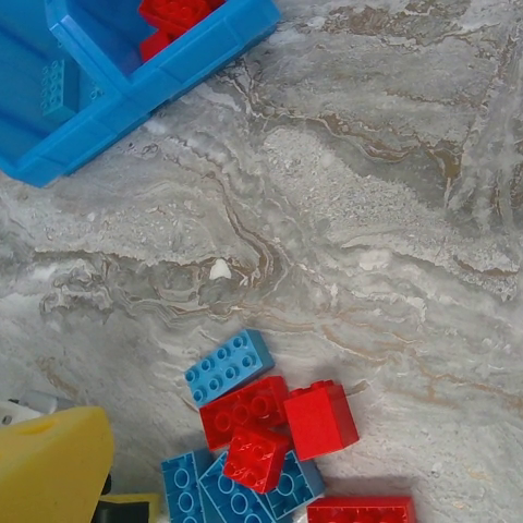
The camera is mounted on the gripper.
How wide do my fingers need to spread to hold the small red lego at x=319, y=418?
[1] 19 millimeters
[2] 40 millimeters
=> [2] 40 millimeters
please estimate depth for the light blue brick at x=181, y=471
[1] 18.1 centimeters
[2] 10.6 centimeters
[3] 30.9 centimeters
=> [3] 30.9 centimeters
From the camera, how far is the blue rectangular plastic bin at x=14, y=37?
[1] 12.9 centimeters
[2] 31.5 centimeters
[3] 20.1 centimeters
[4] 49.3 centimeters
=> [4] 49.3 centimeters
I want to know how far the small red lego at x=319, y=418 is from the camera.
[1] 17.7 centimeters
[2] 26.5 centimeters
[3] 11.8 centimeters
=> [2] 26.5 centimeters
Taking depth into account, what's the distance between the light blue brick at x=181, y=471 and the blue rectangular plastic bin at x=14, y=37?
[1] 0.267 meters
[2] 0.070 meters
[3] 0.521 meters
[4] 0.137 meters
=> [3] 0.521 meters
